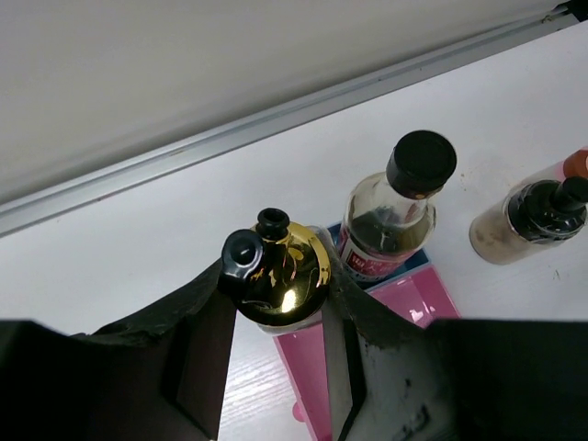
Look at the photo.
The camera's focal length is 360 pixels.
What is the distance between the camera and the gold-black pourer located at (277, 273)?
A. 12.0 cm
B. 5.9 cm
A
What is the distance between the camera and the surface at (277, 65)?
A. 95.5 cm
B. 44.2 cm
B
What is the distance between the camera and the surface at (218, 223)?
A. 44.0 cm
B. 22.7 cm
A
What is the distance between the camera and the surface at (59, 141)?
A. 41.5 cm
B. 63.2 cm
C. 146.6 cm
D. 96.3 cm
A
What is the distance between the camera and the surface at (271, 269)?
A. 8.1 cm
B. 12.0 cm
B
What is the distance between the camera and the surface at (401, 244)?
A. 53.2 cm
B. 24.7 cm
B
